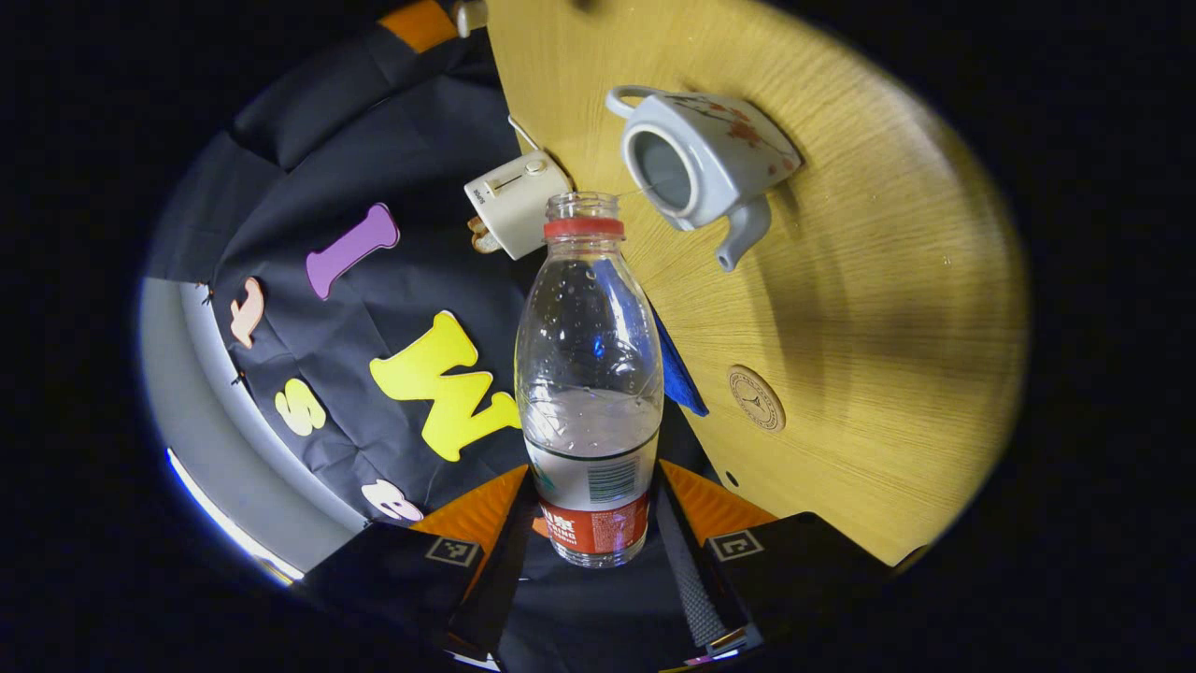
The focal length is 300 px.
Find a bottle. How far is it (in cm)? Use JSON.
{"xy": [590, 374], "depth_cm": 9.5}
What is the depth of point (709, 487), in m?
0.106
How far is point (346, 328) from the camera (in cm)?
53.2
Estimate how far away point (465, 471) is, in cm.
64.6
